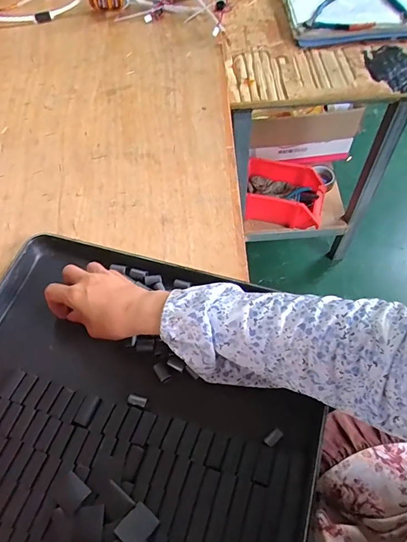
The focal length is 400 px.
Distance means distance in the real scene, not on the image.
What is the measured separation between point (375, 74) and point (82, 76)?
22.10 inches

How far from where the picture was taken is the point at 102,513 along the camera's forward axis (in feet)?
1.158

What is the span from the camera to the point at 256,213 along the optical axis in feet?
3.977

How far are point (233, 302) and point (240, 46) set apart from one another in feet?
2.332

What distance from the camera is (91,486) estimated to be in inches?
14.40

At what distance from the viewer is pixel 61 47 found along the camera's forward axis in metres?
0.792

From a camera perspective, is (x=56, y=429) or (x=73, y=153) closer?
(x=56, y=429)

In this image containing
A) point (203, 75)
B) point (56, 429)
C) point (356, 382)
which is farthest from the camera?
point (203, 75)

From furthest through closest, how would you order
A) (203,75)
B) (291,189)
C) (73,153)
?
(291,189) → (203,75) → (73,153)

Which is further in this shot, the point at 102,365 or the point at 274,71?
the point at 274,71

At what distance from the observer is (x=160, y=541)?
347 mm

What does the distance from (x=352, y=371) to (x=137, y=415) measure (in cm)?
21.4

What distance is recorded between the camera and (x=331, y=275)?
4.498 ft

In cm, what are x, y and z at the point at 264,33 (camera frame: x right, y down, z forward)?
(13.2, -51.5, 87.2)

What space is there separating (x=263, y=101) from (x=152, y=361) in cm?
57.6

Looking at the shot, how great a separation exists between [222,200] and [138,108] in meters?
0.256

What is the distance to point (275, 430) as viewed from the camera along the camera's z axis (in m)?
0.393

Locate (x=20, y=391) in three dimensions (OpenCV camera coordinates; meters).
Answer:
(-0.194, 0.127, 0.420)

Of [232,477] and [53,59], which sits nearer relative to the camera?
[232,477]

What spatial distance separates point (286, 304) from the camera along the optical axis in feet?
1.183

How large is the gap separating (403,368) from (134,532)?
264 millimetres

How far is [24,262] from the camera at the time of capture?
505mm

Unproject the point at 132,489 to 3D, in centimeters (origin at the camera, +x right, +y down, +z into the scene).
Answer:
(-6.6, 20.3, 36.6)
